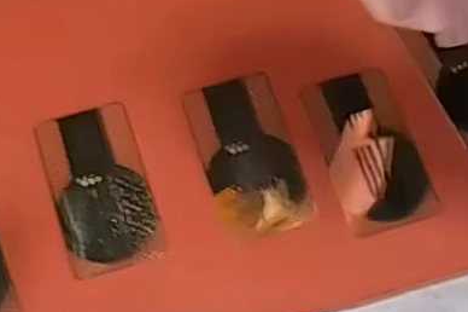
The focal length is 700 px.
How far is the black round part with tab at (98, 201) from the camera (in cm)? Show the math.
Opposite edges: (74, 112), (121, 267)
Physical size ~ 8.3 cm
Size in the image = sqrt((121 - 74)**2 + (267 - 112)**2) = 162 px
Distance = focal length * physical size / size in the image = 700 * 8.3 / 162 = 35.9 cm
